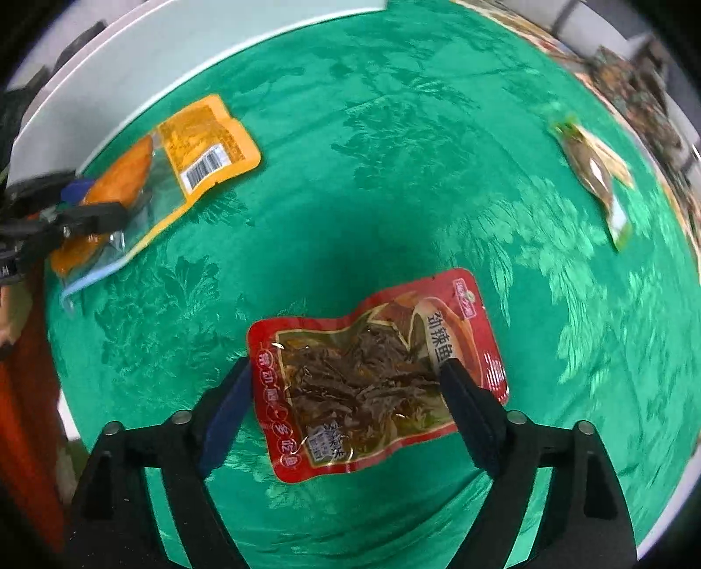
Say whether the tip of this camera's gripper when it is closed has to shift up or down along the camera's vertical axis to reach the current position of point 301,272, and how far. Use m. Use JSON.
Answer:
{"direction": "up", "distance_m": 0.045}

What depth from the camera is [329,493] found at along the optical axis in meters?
0.103

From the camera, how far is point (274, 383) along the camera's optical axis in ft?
0.360

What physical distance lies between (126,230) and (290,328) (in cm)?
13.4

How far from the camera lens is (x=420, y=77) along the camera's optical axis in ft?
0.516

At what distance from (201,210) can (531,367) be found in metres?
0.202

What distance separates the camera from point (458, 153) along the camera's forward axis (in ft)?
0.461

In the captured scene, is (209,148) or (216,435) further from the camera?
(209,148)

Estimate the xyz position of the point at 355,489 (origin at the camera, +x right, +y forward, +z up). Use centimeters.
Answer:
(0.4, 10.4, -9.5)

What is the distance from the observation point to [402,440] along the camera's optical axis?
10.4cm

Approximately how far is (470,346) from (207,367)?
127 mm

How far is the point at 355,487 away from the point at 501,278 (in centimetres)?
12.7

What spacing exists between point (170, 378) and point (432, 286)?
0.469 feet

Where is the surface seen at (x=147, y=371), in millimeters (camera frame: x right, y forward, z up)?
(-113, 119, -46)

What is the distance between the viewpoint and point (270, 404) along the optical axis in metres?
0.107

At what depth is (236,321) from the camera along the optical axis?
0.125m

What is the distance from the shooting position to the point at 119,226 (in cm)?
12.9

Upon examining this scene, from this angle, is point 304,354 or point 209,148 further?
point 209,148

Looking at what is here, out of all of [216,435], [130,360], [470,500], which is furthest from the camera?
[130,360]

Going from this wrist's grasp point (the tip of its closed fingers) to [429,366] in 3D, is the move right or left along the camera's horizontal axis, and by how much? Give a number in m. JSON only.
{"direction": "right", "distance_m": 0.035}

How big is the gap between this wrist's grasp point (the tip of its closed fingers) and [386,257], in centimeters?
5.6

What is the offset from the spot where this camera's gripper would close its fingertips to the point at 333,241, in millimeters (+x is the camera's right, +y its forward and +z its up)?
(-8, 3, 61)

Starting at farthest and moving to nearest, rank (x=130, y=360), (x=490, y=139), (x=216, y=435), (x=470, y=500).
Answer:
(x=490, y=139) > (x=130, y=360) > (x=470, y=500) > (x=216, y=435)

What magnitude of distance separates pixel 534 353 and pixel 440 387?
60mm

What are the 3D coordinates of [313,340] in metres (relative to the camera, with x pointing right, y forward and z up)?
(-0.015, 0.118, -0.022)

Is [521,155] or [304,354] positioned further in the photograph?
[521,155]

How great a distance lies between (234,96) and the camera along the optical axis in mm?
159
